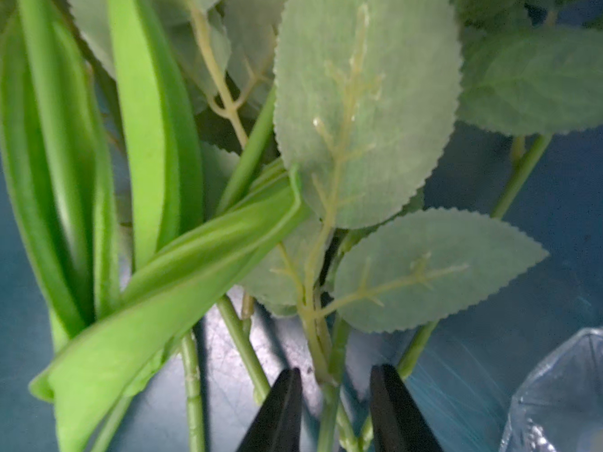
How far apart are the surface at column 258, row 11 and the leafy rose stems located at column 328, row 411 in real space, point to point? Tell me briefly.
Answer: Straight line: 11 cm.
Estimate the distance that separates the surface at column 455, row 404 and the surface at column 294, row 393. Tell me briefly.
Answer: Approximately 7 cm.
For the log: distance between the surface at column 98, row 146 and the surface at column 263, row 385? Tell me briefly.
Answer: ~8 cm
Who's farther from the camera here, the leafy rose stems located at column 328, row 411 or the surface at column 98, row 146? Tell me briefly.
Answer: The leafy rose stems located at column 328, row 411, it's more distant.
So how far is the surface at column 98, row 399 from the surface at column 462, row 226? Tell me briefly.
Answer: Around 10 cm.
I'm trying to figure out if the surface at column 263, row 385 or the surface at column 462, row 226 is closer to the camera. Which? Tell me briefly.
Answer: The surface at column 462, row 226 is nearer.
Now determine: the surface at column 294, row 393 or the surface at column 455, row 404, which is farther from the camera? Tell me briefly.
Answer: It's the surface at column 455, row 404.
